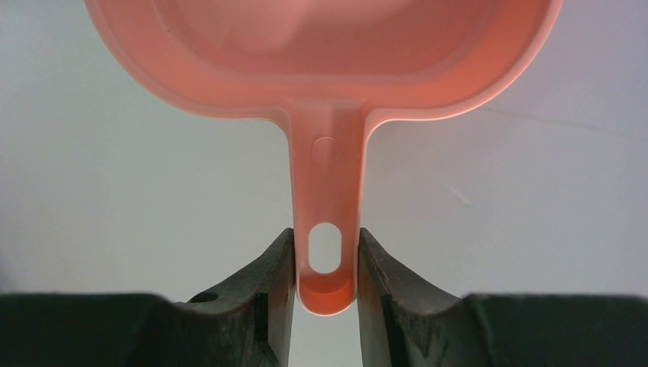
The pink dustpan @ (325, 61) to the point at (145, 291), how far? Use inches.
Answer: around 9.4in
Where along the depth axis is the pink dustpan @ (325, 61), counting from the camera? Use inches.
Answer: around 5.2in
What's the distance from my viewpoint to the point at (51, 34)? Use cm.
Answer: around 26.1cm
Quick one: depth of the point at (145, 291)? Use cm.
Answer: around 26.5cm
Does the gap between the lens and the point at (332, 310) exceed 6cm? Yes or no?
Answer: yes
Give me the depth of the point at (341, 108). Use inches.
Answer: around 4.2in
